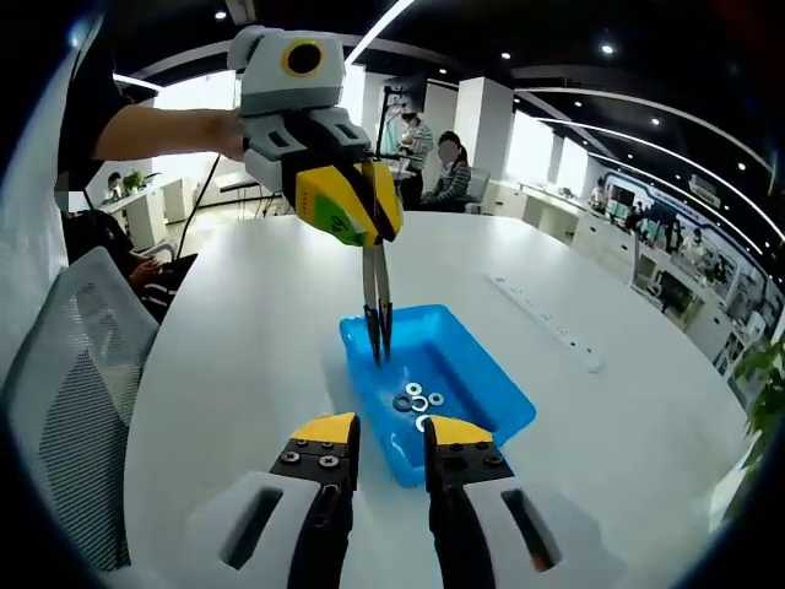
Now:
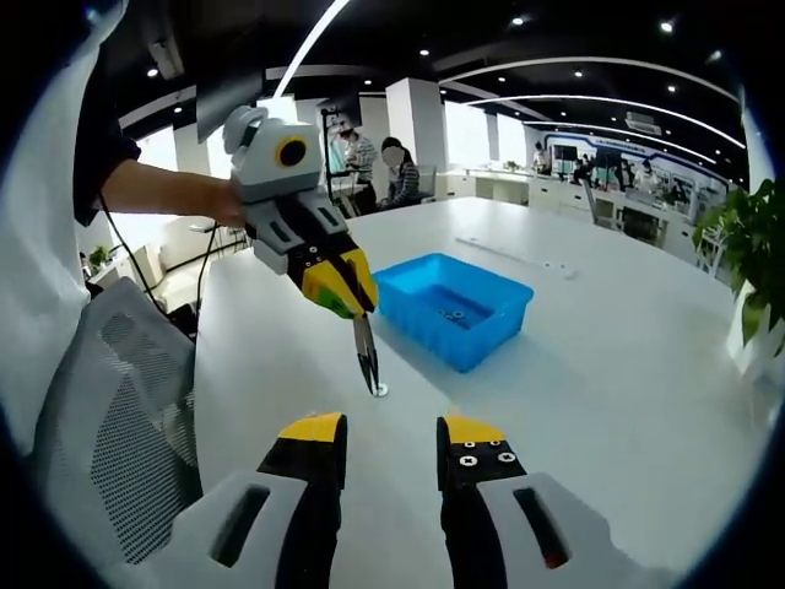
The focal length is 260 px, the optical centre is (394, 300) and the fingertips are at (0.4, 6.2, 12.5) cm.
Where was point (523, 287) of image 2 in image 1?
[527, 405]
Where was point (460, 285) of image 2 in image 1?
[455, 356]
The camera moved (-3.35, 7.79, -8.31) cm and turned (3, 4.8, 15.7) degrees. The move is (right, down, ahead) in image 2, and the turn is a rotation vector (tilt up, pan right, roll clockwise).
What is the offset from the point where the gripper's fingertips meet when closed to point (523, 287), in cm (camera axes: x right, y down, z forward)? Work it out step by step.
In image 1: (527, 405)
Lens distortion: too large to triangulate
Estimated depth ≈ 26.7 cm
Right of the camera ≈ 14.6 cm
Down from the camera ≈ -1.5 cm
From the fingertips = (right, down, depth) - fingertips = (14.6, -1.5, 26.7) - (0.4, 6.2, 12.5) = (14.2, -7.7, 14.2) cm
Is that point where the fingertips would close? no
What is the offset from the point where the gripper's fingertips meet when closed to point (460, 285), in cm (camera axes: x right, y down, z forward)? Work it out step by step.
In image 1: (455, 356)
Lens distortion: small
With the camera's turn undone = (455, 356) rotated by (-3, -4.8, -15.7) degrees = (448, 353)
Disparity in y = 353 - 285 = 68 px
Pixels from centre = 353 - 300 = 53 px
Depth = (focal length × move down - pixels from centre × move ahead) / disparity = (260 × 7.79 - 53 × (-8.31)) / 68 = (2025.4 - (-440.43)) / 68 = 2465.83 / 68 = 36.3 cm
Right of the camera ≈ 9.5 cm
Down from the camera ≈ -2.2 cm
From the fingertips = (right, down, depth) - fingertips = (9.5, -2.2, 36.3) - (0.4, 6.2, 12.5) = (9.1, -8.4, 23.8) cm
Is that point where the fingertips would close? no
